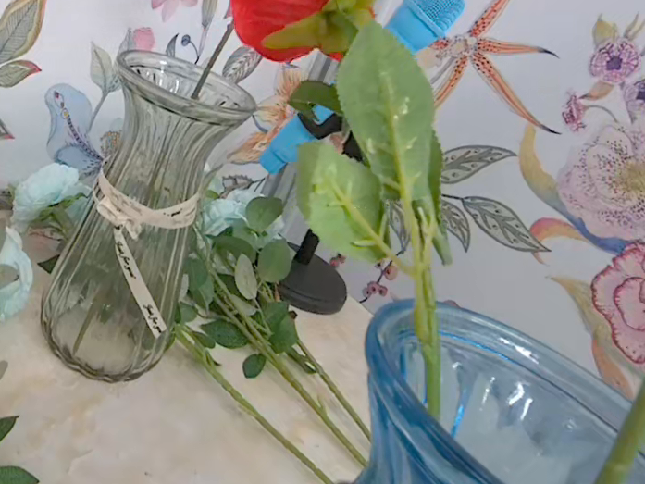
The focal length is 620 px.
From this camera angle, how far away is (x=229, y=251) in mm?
609

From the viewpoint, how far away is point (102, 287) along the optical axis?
415 mm

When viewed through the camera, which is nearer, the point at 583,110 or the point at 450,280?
the point at 583,110

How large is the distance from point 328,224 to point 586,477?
0.10 m

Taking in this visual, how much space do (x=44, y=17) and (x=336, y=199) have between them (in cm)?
41.2

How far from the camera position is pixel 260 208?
0.64 metres

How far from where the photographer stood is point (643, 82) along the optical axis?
0.69m

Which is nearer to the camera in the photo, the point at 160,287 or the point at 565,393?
the point at 565,393

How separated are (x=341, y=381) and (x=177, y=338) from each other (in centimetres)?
15.8

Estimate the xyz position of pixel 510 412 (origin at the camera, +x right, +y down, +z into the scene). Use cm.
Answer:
(5.5, 5.1, 24.7)

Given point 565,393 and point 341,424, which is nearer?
point 565,393

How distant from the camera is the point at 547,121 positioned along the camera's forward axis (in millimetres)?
732

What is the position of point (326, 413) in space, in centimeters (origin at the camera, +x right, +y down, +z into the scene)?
(-0.4, 12.9, 56.1)

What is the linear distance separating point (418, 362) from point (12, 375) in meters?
0.30

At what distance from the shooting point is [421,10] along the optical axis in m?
0.62

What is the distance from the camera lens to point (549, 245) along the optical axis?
0.74 meters

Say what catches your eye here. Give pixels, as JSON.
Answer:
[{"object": "clear vase", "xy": [125, 226]}]

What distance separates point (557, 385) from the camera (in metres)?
0.25
